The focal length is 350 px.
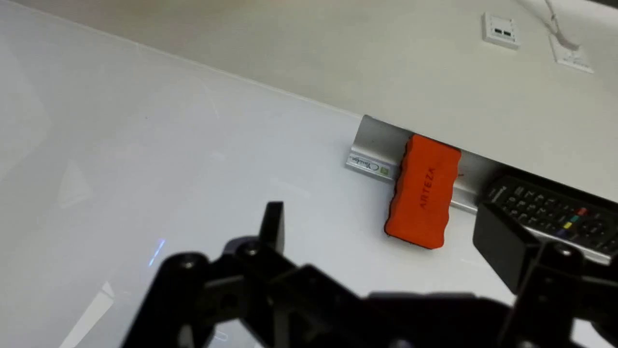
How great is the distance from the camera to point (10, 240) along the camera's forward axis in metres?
0.32

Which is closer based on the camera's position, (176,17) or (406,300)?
(406,300)

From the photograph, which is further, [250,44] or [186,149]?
[250,44]

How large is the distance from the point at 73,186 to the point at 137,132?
88 mm

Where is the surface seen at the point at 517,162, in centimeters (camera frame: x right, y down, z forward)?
(28.5, -1.7, 49.0)

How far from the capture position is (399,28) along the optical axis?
0.67m

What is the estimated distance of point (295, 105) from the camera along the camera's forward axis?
47.1 centimetres

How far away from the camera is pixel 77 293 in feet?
0.98

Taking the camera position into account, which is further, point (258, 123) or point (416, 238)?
point (258, 123)

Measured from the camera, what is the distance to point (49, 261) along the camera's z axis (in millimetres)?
311

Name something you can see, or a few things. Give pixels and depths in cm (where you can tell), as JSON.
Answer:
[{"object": "eraser", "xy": [425, 193], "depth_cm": 35.7}, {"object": "cord", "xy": [554, 21]}, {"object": "black remote", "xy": [555, 208], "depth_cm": 37.4}, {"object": "tray", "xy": [384, 140], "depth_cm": 40.3}]

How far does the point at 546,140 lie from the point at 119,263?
583 millimetres

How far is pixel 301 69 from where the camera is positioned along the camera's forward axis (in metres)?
0.55

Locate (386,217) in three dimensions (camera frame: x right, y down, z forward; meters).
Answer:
(0.083, 0.047, 0.389)

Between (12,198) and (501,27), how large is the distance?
0.85 metres

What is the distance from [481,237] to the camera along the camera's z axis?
15.5 centimetres

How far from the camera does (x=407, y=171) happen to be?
0.36 m

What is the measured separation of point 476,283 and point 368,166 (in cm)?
16.5
